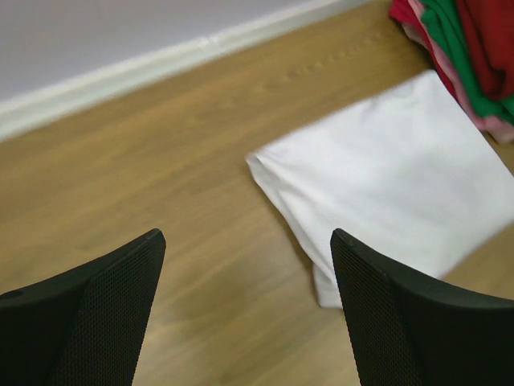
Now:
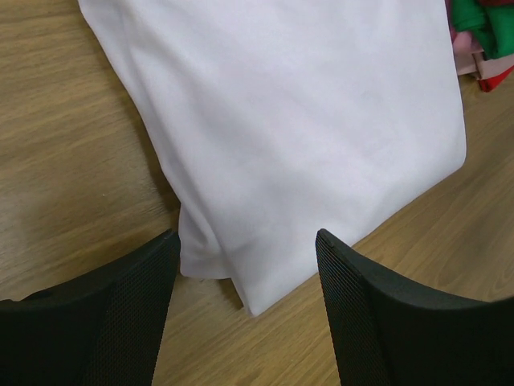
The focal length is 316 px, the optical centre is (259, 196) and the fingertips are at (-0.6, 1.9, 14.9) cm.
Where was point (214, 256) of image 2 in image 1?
[335, 289]
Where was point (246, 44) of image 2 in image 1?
[335, 174]
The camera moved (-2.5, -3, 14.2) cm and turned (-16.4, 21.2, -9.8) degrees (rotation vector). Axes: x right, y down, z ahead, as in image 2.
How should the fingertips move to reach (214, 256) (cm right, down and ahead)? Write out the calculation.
Same point in image 1: (335, 289)
Lens distortion: small
Without the rotation = (335, 289) rotated by (16.4, -21.2, 9.8) degrees = (207, 196)
Disparity in y = 196 - 256 = -60 px
Pixels from centre = 196 - 196 = 0 px
Depth = (focal length * move down - pixels from centre * move ahead) / disparity = (316 * (-3) - 0 * 14.2) / (-60) = (-948 - 0) / (-60) = -948 / (-60) = 15.8 cm
Right of the camera = (x - centre x) * depth / focal length = (214 - 259) * 15.8 / 316 = -2.2 cm
Down from the camera = (y - centre y) * depth / focal length = (256 - 196) * 15.8 / 316 = 3.0 cm
From the fingertips = (right, down, depth) - fingertips = (-2.2, 3.0, 15.8) - (-0.6, 1.9, 14.9) = (-1.6, 1.1, 0.9) cm
Between the fingers? maybe
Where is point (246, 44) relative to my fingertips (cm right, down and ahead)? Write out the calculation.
Same point in image 1: (335, 174)
Lens distortion: small
Without the rotation = (335, 174) rotated by (16.4, -21.2, 9.8) degrees = (228, 83)
Disparity in y = 83 - 44 = 39 px
Pixels from centre = 83 - 196 = -113 px
Depth = (focal length * move down - pixels from centre * move ahead) / disparity = (316 * (-3) - (-113) * 14.2) / 39 = (-948 - (-1604.6)) / 39 = 656.6 / 39 = 16.8 cm
Right of the camera = (x - centre x) * depth / focal length = (246 - 259) * 16.8 / 316 = -0.7 cm
Down from the camera = (y - centre y) * depth / focal length = (44 - 196) * 16.8 / 316 = -8.1 cm
From the fingertips = (right, down, depth) - fingertips = (-0.7, -8.1, 16.8) - (-0.6, 1.9, 14.9) = (-0.1, -10.0, 1.9) cm
Between the fingers? no
